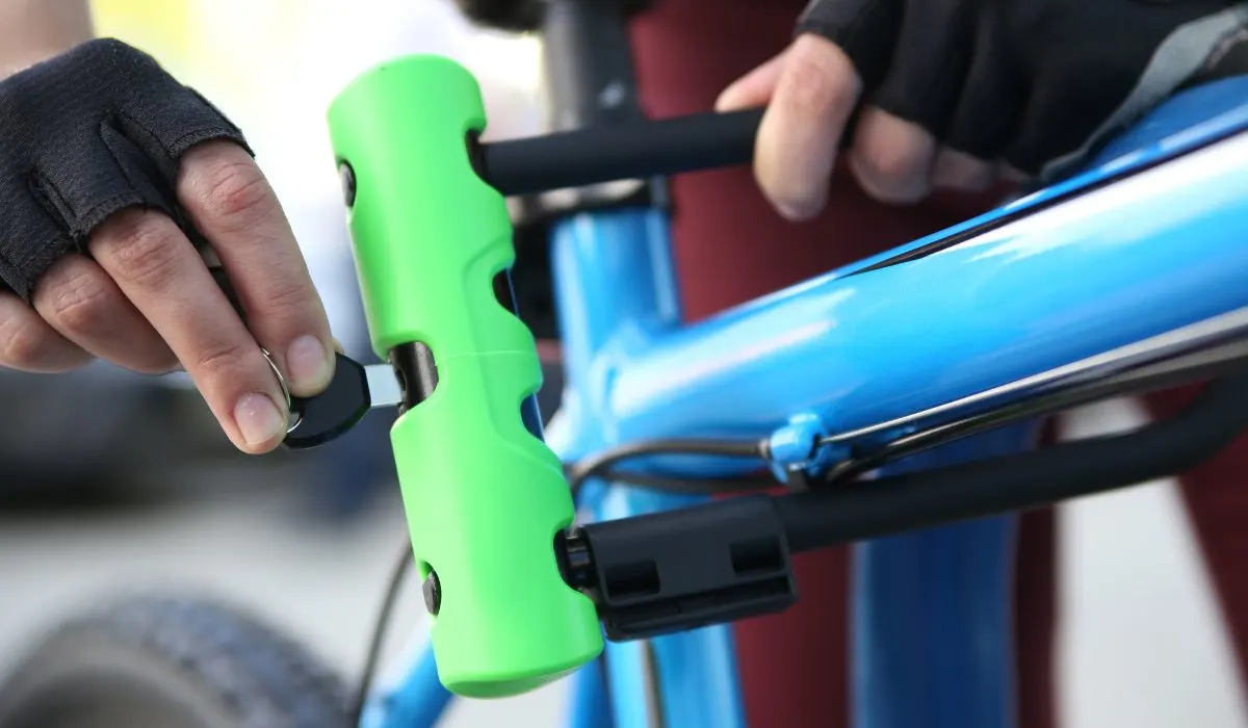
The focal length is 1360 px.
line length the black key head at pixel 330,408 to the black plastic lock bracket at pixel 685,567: 4.0 inches
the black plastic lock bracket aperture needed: 1.2 inches
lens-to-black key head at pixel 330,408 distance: 13.7 inches
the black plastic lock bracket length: 2.3 inches
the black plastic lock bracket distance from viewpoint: 13.9 inches
